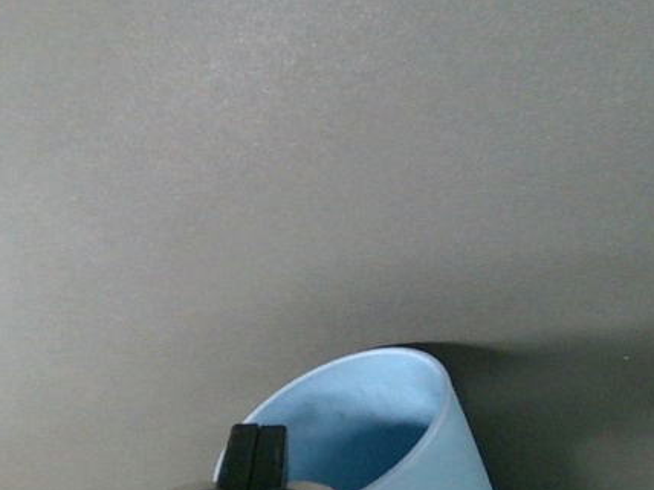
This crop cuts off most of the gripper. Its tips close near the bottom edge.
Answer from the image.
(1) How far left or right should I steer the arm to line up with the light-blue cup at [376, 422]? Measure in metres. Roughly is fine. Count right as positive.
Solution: +0.04
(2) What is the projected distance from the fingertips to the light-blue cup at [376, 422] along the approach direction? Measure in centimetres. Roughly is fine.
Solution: 5
